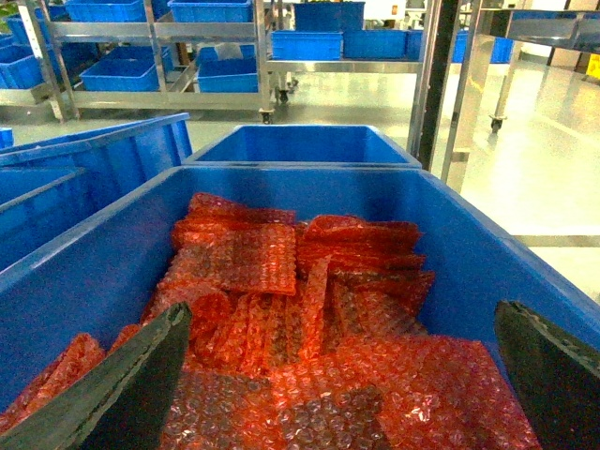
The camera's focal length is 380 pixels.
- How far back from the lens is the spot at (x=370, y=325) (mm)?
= 351
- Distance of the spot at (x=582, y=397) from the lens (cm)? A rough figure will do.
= 7
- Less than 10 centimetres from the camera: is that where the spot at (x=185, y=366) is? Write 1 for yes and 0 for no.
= 0
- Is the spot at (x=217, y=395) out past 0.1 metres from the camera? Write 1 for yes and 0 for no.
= 1
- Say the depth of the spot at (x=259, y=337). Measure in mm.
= 309
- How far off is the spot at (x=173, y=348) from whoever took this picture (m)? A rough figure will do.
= 0.09
